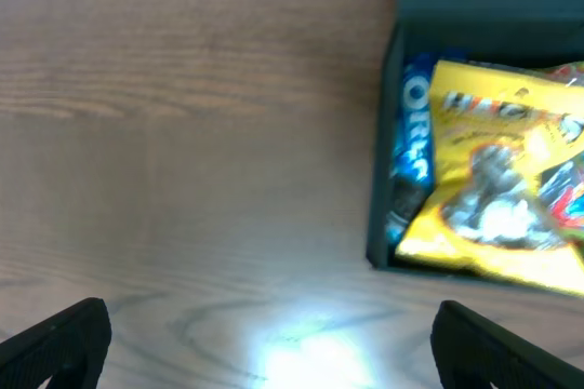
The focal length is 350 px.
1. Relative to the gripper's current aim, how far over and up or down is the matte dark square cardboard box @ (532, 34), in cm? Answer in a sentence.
Shift 18.6 centimeters to the right and 6.7 centimeters up.
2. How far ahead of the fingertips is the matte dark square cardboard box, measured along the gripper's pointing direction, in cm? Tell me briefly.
Around 19.9 centimeters to go.
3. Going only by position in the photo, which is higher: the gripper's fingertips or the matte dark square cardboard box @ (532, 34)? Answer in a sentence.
In the photo, the matte dark square cardboard box @ (532, 34) appears higher than the gripper's fingertips.
